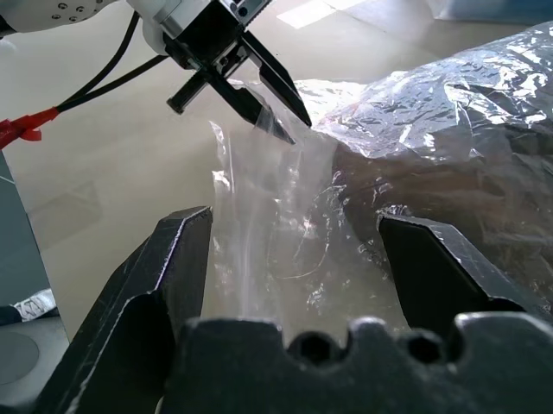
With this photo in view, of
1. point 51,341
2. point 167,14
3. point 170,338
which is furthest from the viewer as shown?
point 51,341

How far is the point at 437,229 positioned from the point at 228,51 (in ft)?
0.61

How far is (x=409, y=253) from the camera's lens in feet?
0.28

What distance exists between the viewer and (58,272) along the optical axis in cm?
20.3

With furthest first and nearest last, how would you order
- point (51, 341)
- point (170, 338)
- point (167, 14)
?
1. point (51, 341)
2. point (167, 14)
3. point (170, 338)

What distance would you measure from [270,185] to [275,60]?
0.08 metres

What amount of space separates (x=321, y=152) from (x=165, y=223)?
0.535ft

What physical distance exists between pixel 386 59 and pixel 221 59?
0.17 metres

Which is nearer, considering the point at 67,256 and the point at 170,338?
the point at 170,338

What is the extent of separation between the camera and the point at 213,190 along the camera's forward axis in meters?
0.23

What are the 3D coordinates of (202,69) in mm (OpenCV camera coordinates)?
(-44, -86, 213)

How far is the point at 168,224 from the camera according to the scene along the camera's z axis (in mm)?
76

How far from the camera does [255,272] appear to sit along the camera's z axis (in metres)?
0.18

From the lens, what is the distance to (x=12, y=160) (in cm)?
27.0

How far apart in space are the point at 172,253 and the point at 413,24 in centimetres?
37.2

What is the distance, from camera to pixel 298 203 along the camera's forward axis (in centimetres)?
20.7

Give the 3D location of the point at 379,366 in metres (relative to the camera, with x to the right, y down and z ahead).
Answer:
(0.015, 0.022, 0.047)

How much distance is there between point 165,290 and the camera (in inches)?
2.40

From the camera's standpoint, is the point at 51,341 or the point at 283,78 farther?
the point at 51,341

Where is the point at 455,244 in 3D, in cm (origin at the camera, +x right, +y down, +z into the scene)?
(3.9, 0.8, 7.1)

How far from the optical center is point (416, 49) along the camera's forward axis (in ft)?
1.01

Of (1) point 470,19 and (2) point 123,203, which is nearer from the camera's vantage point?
(2) point 123,203

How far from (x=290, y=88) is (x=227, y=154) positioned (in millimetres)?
63
